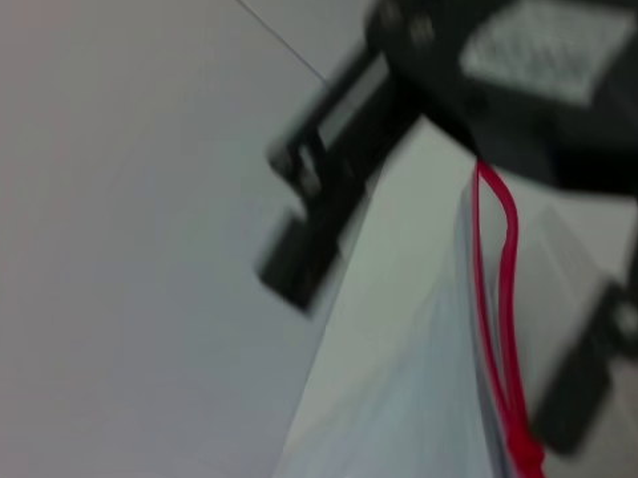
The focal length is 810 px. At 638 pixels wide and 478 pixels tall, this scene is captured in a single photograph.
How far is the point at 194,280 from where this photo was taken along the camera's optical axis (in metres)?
0.52

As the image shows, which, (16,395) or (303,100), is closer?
(16,395)

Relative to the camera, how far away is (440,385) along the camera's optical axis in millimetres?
443

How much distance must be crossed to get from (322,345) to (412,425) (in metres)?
0.15

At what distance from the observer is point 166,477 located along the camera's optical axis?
18.62 inches

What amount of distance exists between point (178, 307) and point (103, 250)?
6.0cm

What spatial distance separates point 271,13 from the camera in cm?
61.1

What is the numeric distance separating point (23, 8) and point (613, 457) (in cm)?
40.0

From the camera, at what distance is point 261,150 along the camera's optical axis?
1.910 feet

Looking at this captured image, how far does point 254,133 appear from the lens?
1.908 ft

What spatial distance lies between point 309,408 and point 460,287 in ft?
0.48

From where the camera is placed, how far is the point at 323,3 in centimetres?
64.2

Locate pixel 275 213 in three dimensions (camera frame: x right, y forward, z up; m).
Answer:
(-0.031, 0.580, 0.019)

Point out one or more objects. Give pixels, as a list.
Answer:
- red lines (505, 328)

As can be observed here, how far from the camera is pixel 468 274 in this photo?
1.575ft

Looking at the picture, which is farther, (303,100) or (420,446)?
(303,100)

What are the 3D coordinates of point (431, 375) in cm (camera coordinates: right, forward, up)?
(6.3, 45.5, -7.7)
